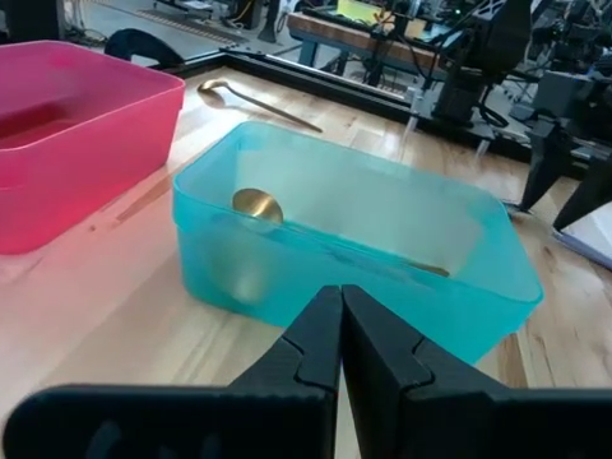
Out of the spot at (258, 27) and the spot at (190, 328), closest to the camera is the spot at (190, 328).
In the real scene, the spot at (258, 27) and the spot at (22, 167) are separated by 5796 millimetres, point to point.
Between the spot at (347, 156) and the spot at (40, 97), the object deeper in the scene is the spot at (40, 97).
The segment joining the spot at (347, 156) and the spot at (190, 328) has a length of 159 millimetres.
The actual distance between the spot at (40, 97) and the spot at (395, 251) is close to 319 millimetres.
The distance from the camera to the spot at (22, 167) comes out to 200 millimetres.
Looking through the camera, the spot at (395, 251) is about 318 millimetres away.
